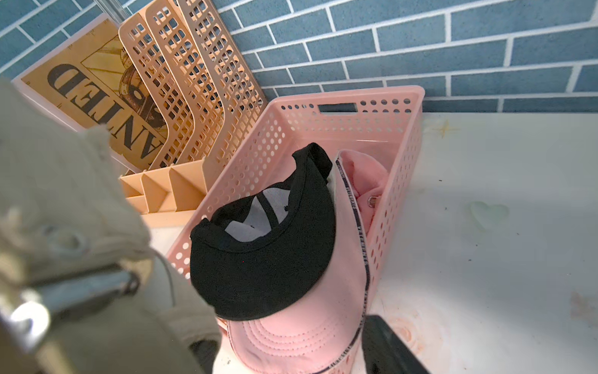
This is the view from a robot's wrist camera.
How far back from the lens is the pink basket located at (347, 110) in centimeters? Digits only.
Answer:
42.6
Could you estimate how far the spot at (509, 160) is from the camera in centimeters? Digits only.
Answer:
33.3
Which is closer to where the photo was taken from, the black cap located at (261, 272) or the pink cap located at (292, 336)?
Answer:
pink cap
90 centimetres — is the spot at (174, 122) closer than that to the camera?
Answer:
yep
